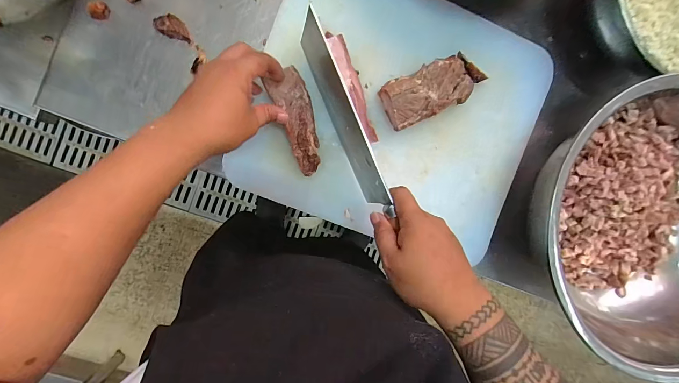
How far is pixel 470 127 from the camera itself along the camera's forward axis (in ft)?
1.537

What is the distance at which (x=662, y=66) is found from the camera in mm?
417

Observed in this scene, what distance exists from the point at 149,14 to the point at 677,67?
0.689 meters

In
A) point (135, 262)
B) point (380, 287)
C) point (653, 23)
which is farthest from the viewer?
point (135, 262)

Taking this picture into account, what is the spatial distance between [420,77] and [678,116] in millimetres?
413

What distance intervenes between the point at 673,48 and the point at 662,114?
134mm

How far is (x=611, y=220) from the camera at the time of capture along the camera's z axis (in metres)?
0.465

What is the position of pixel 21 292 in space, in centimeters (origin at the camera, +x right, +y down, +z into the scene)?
(-21.9, 7.0, 22.5)

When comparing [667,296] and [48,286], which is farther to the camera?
[667,296]

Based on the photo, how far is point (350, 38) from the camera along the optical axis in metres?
0.453

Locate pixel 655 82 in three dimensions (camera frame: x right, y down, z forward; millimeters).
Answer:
(382, -132, 396)

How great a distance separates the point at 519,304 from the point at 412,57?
4.667 ft

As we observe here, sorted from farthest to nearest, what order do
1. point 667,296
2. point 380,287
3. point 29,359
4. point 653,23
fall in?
1. point 667,296
2. point 653,23
3. point 380,287
4. point 29,359

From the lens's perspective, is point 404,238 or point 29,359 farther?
point 404,238

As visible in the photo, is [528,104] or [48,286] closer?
[48,286]

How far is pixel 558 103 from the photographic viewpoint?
1.724ft

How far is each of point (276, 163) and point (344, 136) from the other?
0.319 ft

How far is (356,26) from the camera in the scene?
46.0 centimetres

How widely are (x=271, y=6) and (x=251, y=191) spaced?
0.839 ft

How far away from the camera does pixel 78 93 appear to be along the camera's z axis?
42.7 centimetres

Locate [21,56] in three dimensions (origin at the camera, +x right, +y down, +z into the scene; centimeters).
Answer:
(-44.6, -18.9, 45.8)

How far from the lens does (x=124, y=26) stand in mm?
428

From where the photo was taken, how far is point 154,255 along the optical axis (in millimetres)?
1270
